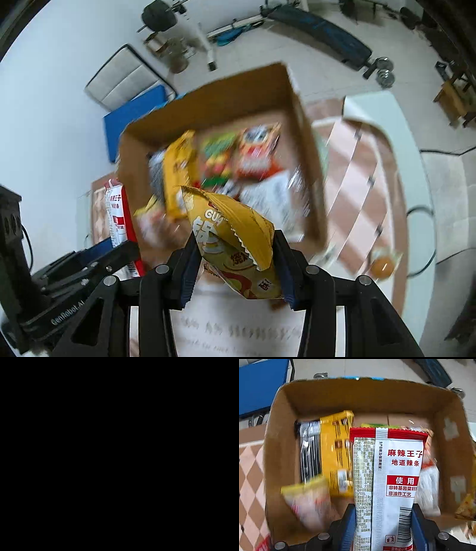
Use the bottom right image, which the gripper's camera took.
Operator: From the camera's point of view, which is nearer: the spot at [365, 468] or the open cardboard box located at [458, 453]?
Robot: The spot at [365, 468]
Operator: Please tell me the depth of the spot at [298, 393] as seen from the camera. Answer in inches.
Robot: 9.6in
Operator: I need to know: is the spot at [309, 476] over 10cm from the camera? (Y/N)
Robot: Y
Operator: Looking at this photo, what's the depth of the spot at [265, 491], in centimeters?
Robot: 17.9cm
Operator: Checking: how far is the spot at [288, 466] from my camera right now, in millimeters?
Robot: 261mm
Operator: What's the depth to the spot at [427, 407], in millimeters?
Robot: 301mm
